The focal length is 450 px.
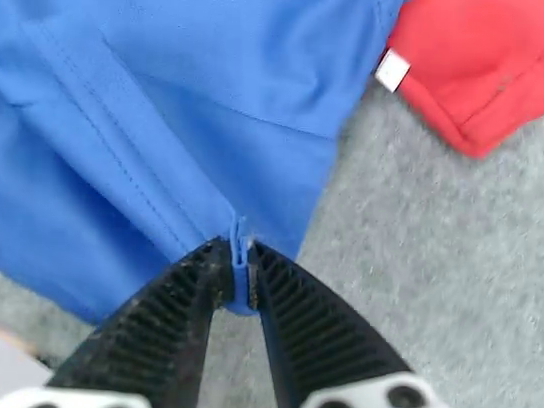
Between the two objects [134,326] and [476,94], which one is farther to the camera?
[476,94]

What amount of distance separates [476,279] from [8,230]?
0.268m

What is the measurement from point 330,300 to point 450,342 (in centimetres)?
23.1

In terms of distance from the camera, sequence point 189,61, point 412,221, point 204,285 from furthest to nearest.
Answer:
point 412,221 > point 189,61 > point 204,285

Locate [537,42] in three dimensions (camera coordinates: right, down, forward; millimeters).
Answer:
(132, -80, 225)

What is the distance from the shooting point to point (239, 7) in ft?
0.658

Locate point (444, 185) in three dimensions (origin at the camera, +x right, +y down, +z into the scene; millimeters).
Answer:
(103, -11, 274)

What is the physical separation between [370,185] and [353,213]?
19mm

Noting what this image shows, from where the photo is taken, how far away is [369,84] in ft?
0.803

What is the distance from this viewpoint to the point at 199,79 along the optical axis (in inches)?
8.00

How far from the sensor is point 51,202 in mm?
192

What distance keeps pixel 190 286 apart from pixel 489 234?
0.243 meters

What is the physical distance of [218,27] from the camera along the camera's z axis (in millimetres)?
200

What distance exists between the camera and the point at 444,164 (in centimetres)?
27.1

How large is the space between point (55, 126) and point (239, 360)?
0.155m

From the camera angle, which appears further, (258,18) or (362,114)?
(362,114)

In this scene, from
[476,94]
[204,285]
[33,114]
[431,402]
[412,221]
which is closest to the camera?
[431,402]

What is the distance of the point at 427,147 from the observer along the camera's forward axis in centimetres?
26.4

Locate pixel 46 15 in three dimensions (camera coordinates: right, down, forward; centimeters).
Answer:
(-9.2, -7.7, 18.3)

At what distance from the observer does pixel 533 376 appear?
0.331 m

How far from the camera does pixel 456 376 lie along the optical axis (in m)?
0.309

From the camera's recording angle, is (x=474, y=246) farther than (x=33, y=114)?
Yes

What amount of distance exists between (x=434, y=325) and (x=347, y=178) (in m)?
0.118
